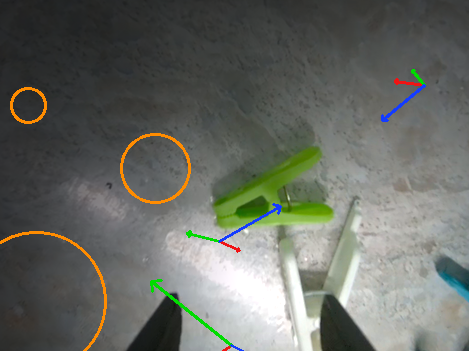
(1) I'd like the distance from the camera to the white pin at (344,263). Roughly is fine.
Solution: ~0.13 meters.
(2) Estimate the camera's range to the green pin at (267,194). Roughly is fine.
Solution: ~0.12 meters.
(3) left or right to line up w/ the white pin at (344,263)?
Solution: Right.
